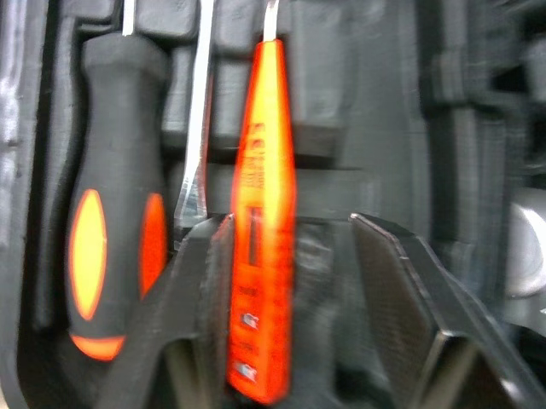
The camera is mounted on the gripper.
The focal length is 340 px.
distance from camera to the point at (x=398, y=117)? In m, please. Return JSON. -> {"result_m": 0.126}
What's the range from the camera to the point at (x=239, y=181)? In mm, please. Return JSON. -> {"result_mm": 103}
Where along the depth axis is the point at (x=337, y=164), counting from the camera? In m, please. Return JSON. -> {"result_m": 0.115}
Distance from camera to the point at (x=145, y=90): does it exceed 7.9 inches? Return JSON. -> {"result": false}
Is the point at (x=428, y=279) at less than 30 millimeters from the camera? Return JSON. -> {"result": false}
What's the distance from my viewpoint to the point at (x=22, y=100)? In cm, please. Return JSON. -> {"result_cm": 9.2}
